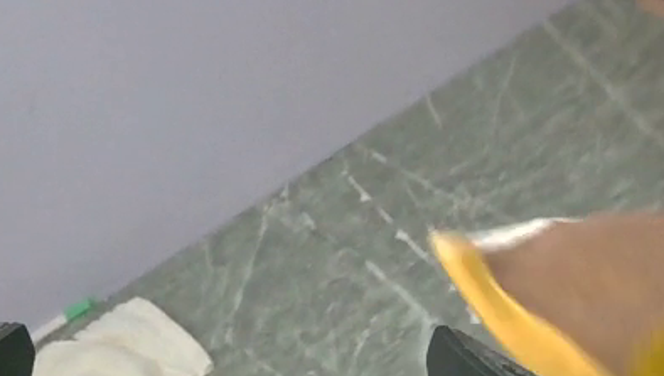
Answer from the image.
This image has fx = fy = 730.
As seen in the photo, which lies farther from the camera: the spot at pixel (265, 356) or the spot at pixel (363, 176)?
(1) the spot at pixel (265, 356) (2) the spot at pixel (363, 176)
(2)
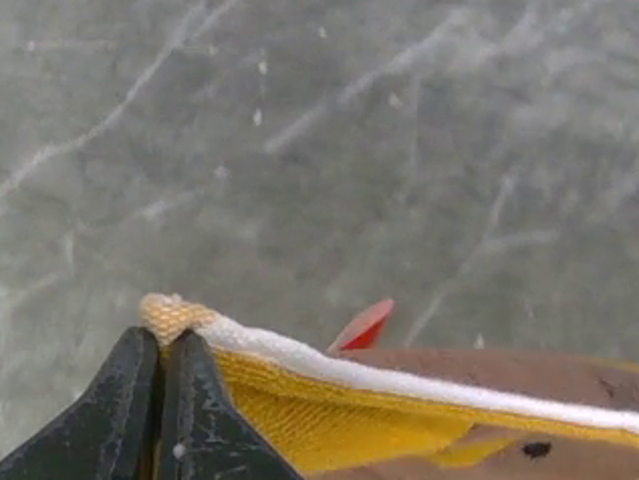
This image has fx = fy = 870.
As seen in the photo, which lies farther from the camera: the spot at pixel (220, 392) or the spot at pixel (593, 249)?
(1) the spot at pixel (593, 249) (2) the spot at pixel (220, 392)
(1)
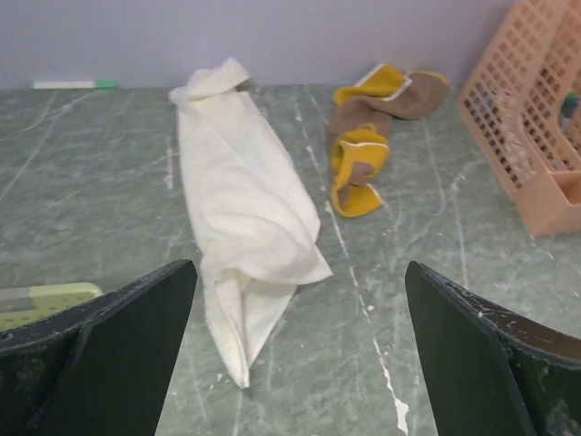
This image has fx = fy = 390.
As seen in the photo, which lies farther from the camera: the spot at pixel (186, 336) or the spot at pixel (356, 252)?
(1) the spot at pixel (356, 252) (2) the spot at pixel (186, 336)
(1)
